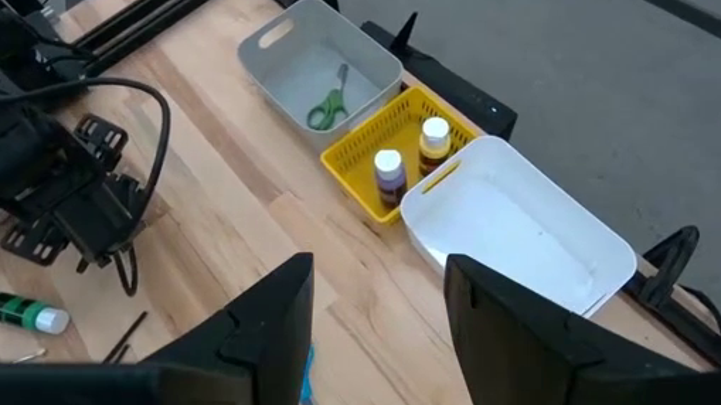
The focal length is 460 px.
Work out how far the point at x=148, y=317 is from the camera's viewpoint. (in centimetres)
53 cm

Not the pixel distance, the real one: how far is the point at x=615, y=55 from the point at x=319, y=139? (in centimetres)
157 cm

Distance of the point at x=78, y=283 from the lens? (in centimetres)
55 cm

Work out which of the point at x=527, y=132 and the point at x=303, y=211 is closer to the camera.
The point at x=303, y=211

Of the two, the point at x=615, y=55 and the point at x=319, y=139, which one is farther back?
The point at x=615, y=55

